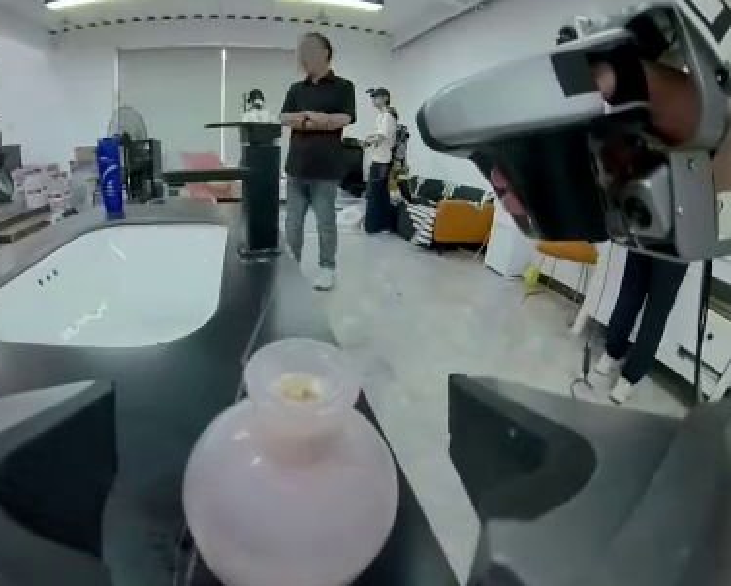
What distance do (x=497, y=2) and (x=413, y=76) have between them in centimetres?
163.8

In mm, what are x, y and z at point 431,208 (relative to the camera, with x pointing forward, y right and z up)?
(2906, 679, 823)

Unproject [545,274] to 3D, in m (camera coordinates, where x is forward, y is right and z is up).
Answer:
(2.609, 1.645, 0.123)

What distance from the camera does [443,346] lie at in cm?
169.1

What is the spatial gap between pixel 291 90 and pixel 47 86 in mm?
4302

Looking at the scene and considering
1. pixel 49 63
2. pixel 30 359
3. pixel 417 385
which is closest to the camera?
pixel 30 359

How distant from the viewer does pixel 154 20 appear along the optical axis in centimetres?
224.2

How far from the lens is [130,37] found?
223.5 cm

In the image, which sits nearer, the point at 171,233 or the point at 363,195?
the point at 171,233

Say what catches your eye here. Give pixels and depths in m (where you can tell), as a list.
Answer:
- bottle (293, 495)
- counter (245, 311): 0.258 m
- white basin (117, 284): 0.386 m

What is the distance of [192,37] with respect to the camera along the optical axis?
8.667 ft

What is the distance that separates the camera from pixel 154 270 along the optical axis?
42.6cm

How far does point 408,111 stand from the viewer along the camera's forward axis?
389.0cm

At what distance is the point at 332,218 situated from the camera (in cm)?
190.3

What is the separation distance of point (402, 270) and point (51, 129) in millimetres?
5208

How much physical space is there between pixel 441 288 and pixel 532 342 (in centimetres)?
77.3

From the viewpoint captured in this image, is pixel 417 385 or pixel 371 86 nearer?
pixel 417 385

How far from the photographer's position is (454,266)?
9.034 feet
